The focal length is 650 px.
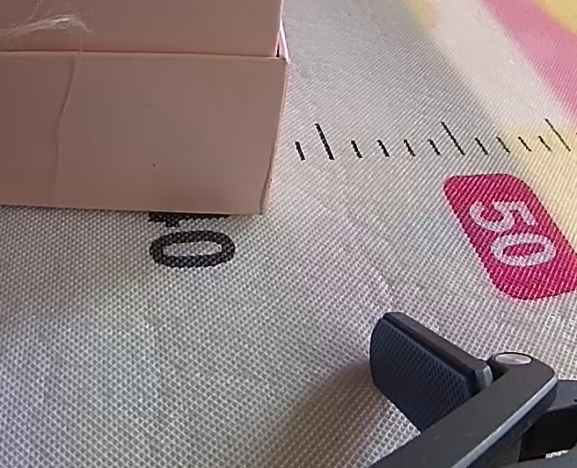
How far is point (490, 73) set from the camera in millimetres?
272

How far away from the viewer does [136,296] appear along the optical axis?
0.545 feet

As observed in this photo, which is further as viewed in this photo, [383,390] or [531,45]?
[531,45]

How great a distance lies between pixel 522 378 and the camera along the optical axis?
88 mm

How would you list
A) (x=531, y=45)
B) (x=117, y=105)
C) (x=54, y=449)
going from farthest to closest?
(x=531, y=45) → (x=117, y=105) → (x=54, y=449)

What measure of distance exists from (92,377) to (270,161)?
7.3cm

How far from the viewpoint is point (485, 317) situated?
0.18 metres

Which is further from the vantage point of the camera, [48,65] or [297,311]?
[297,311]

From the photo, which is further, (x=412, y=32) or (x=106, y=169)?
(x=412, y=32)

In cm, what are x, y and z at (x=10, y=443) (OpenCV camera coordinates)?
(-5.9, 4.8, 13.0)

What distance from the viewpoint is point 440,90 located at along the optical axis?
258 mm

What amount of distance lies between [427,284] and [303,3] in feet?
0.58

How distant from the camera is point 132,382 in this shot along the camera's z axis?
0.485 ft

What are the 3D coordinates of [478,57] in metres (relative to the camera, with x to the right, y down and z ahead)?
(0.087, -0.076, 0.280)

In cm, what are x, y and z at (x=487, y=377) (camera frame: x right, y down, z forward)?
(3.1, 2.2, 9.6)

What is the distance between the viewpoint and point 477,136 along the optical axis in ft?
0.78

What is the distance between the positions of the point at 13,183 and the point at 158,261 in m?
0.05

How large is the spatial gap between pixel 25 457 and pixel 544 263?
6.11 inches

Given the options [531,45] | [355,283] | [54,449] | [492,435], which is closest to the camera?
[492,435]

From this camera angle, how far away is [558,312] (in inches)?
7.15

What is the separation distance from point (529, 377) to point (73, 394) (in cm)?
10.0

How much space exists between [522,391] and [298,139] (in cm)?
15.3

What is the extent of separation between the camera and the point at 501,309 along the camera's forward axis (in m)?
0.18
